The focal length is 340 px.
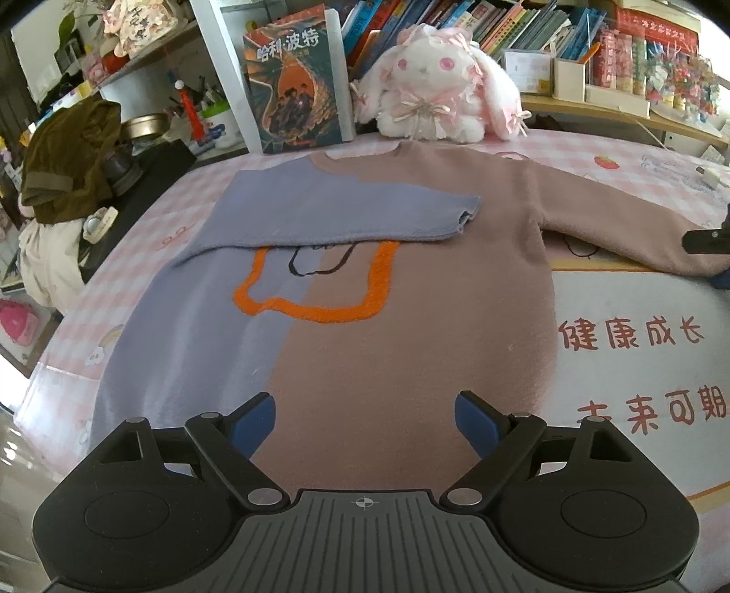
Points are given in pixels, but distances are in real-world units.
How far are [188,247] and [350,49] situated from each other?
0.43m

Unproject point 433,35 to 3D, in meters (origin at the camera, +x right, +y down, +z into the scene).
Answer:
(0.086, -0.357, 0.321)

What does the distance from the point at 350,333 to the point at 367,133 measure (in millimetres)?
395

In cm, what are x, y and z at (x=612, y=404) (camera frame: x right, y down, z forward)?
(15.2, 5.5, 16.4)

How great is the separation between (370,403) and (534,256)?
16.8cm

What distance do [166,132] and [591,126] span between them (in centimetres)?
88.9

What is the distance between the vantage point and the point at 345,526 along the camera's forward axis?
5.2cm

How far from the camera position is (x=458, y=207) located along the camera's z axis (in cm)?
29.5

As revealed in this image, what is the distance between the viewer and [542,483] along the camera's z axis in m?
0.06

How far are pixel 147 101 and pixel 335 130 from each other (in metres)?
0.66

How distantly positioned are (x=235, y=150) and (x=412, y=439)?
0.68m

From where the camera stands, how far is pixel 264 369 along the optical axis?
8.69 inches

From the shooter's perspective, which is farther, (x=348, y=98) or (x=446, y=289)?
(x=348, y=98)

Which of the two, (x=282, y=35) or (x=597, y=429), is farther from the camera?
(x=282, y=35)

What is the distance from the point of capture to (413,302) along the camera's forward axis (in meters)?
0.24

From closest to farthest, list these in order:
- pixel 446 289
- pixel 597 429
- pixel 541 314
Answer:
pixel 597 429, pixel 541 314, pixel 446 289

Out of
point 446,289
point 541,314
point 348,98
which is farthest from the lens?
point 348,98

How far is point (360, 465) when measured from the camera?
17.3 cm

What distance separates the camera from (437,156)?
1.233ft

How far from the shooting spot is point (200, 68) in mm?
646

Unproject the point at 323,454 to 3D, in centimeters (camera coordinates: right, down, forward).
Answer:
(-2.4, 7.9, 18.0)

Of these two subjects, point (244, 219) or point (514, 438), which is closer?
point (514, 438)

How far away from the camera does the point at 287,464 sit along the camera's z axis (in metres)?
0.18
